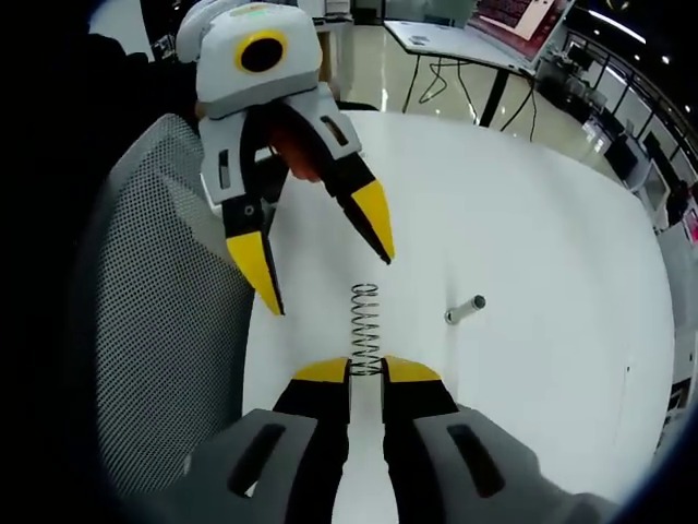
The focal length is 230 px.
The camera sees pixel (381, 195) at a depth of 0.136 metres.
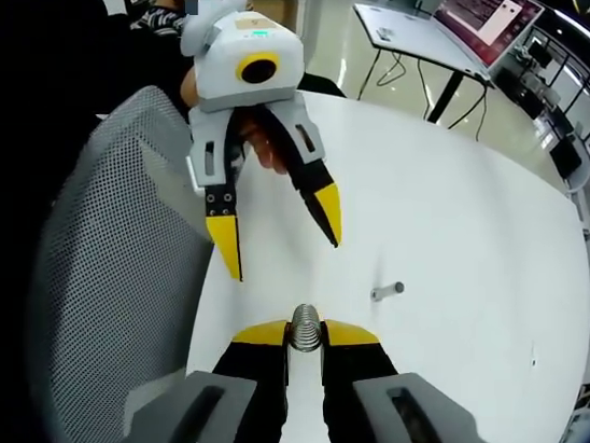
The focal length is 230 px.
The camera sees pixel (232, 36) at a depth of 0.092 metres.
